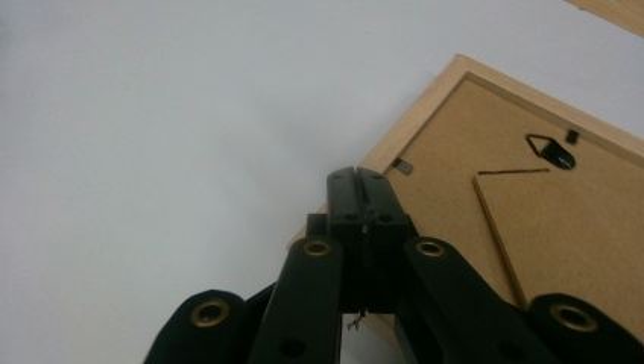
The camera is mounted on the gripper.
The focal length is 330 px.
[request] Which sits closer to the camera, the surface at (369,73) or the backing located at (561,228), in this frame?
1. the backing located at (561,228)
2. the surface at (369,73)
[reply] 1
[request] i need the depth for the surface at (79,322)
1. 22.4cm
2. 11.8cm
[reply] 2
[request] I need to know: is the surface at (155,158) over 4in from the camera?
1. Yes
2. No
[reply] 1
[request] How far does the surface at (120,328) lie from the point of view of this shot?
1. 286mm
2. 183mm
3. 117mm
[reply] 3
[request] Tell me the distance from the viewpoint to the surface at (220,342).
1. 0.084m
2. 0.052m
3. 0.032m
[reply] 2
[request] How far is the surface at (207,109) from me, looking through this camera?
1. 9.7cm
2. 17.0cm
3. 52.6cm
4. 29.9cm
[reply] 2
